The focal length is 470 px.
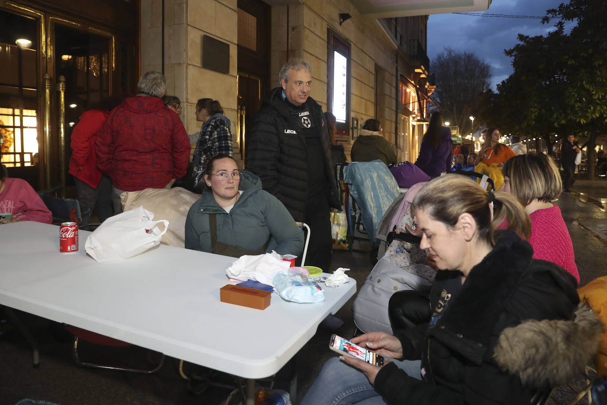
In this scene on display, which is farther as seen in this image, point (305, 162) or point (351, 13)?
point (351, 13)

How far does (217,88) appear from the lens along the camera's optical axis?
690 cm

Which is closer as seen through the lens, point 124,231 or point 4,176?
point 124,231

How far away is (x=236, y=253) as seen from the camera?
3018 mm

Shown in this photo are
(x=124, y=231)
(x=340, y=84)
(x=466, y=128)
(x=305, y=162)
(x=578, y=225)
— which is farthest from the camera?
(x=466, y=128)

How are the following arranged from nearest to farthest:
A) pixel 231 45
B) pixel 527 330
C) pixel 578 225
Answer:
pixel 527 330 < pixel 231 45 < pixel 578 225

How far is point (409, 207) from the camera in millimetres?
3777

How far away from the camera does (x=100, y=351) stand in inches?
132

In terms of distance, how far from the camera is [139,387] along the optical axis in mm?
2879

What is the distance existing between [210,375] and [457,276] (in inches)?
68.3

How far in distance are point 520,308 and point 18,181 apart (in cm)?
392

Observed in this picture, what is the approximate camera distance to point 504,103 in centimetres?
2162

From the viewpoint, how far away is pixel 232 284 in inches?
84.0

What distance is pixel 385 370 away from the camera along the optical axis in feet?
5.67

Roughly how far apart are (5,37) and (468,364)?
5.11 meters

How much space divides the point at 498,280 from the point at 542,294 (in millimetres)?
137

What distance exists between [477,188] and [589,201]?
13.6 metres

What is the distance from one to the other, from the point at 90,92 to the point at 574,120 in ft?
60.4

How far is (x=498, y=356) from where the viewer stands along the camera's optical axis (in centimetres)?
138

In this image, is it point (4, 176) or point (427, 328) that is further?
point (4, 176)

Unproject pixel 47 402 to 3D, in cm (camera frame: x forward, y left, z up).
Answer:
(125, 68, -53)

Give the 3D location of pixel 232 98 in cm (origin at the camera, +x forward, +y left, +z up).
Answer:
(730, 110, 161)

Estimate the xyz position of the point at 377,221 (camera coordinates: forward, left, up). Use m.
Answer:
(5.85, -0.93, -0.24)
